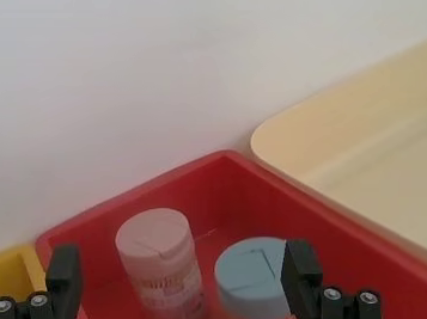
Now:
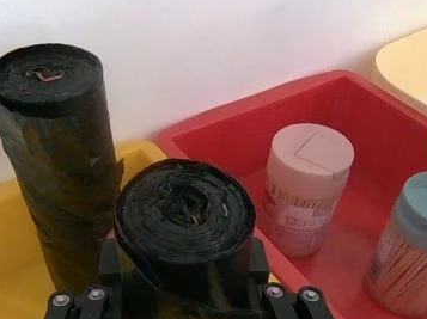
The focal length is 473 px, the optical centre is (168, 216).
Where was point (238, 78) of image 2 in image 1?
[108, 177]
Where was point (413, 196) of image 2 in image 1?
[222, 267]
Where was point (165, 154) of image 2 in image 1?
[42, 254]
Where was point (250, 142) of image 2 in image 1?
hidden
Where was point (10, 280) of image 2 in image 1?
out of view
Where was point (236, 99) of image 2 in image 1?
[115, 195]
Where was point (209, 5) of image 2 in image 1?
[47, 126]
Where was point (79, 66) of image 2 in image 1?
out of view
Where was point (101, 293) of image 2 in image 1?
on the gripper
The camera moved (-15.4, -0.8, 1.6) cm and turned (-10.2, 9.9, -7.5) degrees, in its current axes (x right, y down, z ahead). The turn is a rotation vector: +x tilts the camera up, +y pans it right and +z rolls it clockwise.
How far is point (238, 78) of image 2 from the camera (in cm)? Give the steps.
Match in image 1: (108, 177)
Lens distortion: small
Corrected for the turn = (108, 177) rotated by (10.2, -9.9, 7.5) degrees = (31, 73)
Shift in x = 31 − 238 = -207 px
Pixels from centre = 31 − 168 = -137 px
Depth = (focal length × move right − pixels from centre × move ahead) ÷ shift = (473 × (-15.4) − (-137) × 1.6) ÷ (-207) = (-7284.2 − (-219.2)) ÷ (-207) = -7065 ÷ (-207) = 34.1 cm
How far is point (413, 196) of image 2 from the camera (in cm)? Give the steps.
Match in image 1: (222, 267)
Lens distortion: small
Corrected for the turn = (222, 267) rotated by (10.2, -9.9, 7.5) degrees = (138, 184)
Shift in x = 138 − 413 = -275 px
Pixels from centre = 138 − 168 = -30 px
Depth = (focal length × move right − pixels from centre × move ahead) ÷ shift = (473 × (-15.4) − (-30) × 1.6) ÷ (-275) = (-7284.2 − (-48)) ÷ (-275) = -7236.2 ÷ (-275) = 26.3 cm
